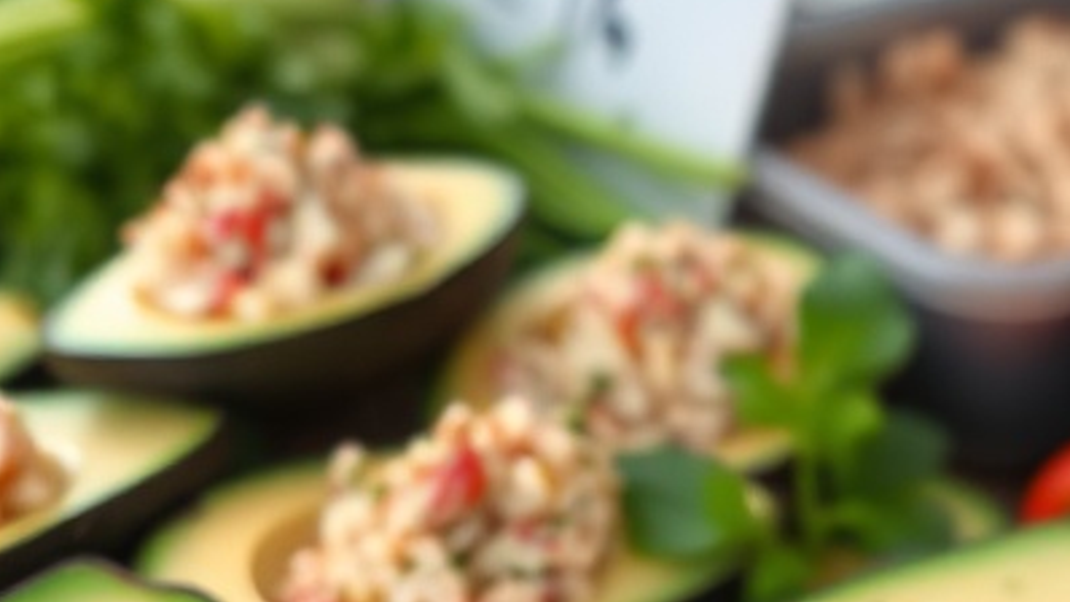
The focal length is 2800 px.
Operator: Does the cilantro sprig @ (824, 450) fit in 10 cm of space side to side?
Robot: yes
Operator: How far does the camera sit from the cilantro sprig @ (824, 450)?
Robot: Maybe 66.9 cm.
